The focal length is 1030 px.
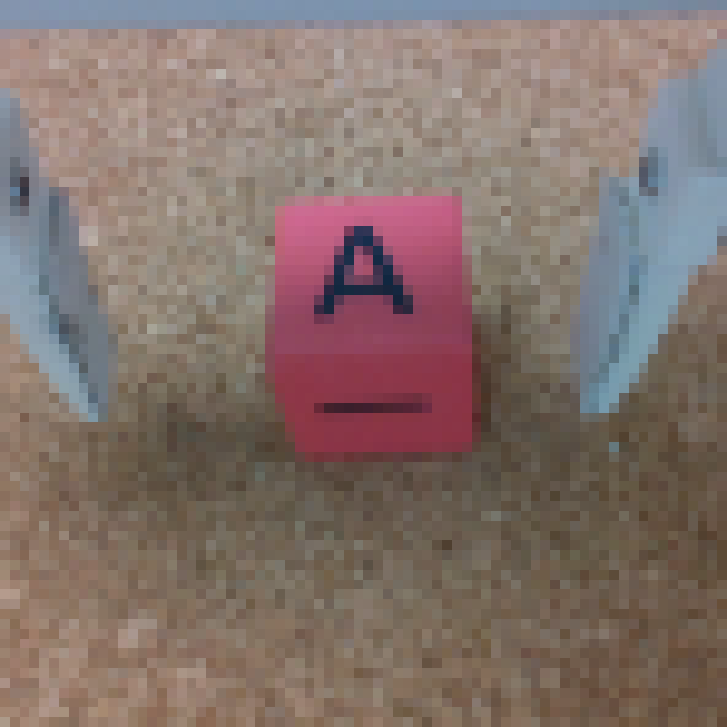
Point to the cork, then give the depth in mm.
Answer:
(368, 584), 180 mm

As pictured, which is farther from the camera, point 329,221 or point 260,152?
point 260,152

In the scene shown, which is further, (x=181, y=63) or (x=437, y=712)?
(x=181, y=63)

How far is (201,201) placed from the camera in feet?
0.79

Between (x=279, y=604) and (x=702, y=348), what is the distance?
9.5cm

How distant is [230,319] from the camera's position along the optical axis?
218mm

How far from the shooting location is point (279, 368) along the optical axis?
16.7cm

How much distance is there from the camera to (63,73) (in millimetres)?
274

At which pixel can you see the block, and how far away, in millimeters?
(368,329), 165 millimeters

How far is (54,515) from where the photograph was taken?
194 mm

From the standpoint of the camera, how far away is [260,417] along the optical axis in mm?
203

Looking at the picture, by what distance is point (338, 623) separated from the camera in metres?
0.18

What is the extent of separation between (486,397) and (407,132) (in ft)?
0.26

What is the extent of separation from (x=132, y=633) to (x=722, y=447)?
11.0 centimetres

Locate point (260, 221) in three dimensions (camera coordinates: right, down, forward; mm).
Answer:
(-23, -32, 234)

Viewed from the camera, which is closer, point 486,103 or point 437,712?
point 437,712

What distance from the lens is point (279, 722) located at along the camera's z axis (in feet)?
0.55

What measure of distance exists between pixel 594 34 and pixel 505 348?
0.10 metres

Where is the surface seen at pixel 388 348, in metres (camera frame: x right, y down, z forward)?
(0.004, -0.002, 0.163)
